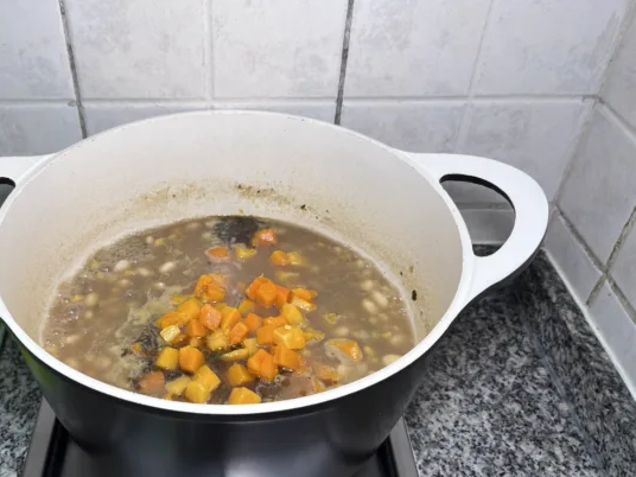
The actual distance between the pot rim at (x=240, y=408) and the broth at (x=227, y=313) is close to 16 cm.
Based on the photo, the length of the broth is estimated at 24 cm.
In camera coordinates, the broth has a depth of 59 cm.
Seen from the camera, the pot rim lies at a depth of 43 cm.
